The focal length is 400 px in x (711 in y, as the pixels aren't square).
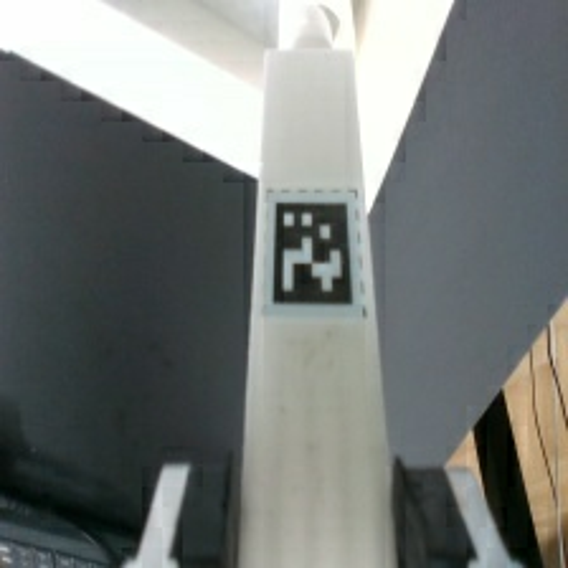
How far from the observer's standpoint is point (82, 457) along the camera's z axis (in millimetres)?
373

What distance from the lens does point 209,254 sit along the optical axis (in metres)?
0.260

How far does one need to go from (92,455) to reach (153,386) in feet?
0.319

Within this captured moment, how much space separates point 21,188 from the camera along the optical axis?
9.46 inches

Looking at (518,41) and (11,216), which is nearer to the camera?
(518,41)

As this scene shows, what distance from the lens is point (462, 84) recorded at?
0.207m

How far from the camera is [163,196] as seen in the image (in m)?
0.241

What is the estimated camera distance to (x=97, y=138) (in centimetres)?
22.4

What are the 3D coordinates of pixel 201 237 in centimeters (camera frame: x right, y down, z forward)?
(-5.5, -1.5, 25.4)

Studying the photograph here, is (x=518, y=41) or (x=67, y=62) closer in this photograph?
(x=67, y=62)

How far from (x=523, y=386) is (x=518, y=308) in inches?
54.41

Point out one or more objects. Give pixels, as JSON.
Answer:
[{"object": "leg", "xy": [318, 406]}]

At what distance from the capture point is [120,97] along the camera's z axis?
0.580ft

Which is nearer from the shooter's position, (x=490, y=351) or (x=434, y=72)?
(x=434, y=72)

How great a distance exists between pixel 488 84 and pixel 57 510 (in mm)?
420

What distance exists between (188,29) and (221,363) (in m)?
0.166

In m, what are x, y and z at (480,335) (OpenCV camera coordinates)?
(0.139, 0.023, 0.290)

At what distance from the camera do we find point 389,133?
0.609ft
